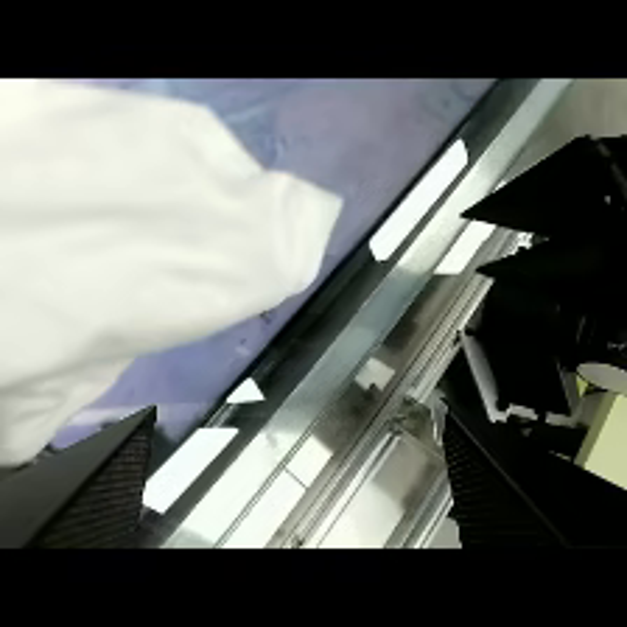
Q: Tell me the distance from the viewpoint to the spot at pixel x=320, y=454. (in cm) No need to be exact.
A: 52 cm
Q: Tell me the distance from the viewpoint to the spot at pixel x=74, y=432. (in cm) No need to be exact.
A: 38 cm
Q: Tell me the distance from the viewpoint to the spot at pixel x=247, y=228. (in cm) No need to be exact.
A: 45 cm
